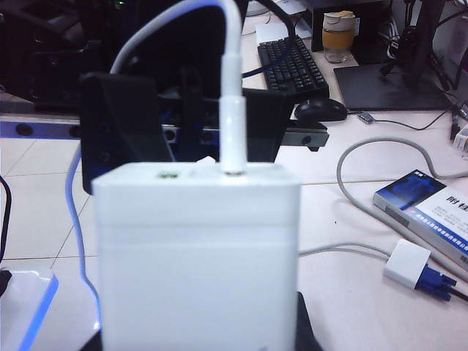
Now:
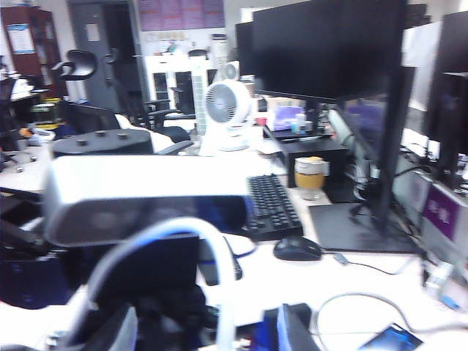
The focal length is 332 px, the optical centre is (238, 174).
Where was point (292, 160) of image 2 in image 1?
[319, 17]
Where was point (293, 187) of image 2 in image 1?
[318, 50]
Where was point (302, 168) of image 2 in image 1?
[330, 24]
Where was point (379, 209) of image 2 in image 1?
[413, 66]
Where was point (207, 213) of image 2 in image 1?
moved
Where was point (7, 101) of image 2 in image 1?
out of view
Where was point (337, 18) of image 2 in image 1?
out of view
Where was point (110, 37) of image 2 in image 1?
out of view
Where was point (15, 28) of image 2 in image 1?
out of view
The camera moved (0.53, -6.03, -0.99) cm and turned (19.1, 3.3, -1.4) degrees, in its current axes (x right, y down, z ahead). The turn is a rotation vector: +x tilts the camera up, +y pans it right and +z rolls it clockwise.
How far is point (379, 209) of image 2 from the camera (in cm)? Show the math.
Same point in image 1: (413, 66)
Lens distortion: small
Without the rotation = (413, 66) rotated by (-19.1, -3.3, 1.4) degrees = (383, 185)
Parallax in y = 185 − 209 = -24 px
Pixels from centre = 185 − 174 = 11 px
Depth = (focal length × move down − pixels from centre × move ahead) / parallax = (332 × (-6.03) − 11 × (-0.99)) / (-24) = (-2001.96 − (-10.89)) / (-24) = -1991.07 / (-24) = 83.0 cm
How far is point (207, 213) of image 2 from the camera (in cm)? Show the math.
Same point in image 1: it moved, so can't triangulate
Depth by eye ≈ 12.4 cm
